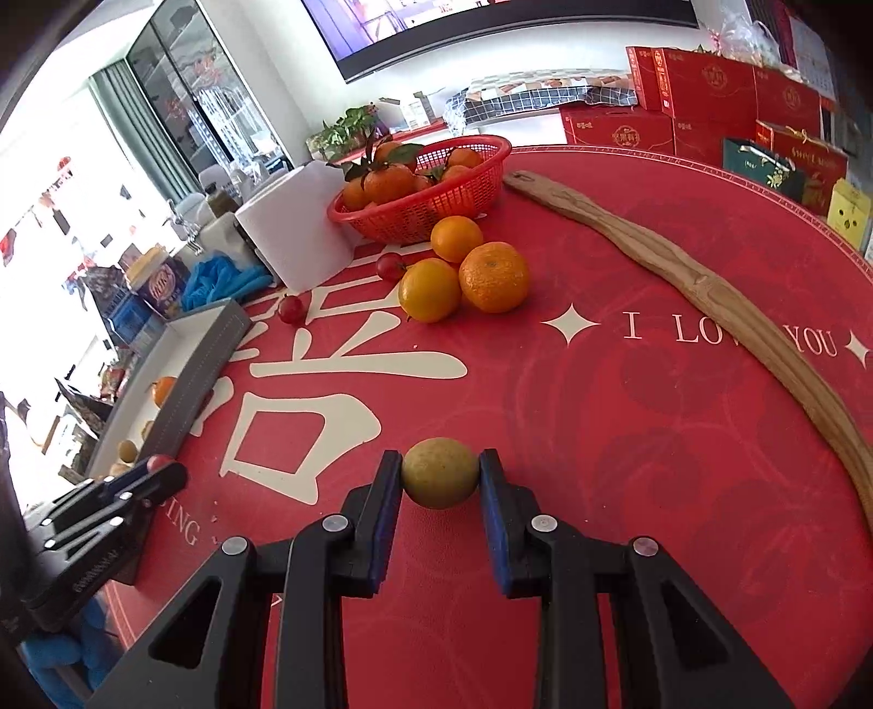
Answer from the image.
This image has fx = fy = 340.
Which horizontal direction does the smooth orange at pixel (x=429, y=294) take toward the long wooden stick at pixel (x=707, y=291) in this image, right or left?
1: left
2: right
2
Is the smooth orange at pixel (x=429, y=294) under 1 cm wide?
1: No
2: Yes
1
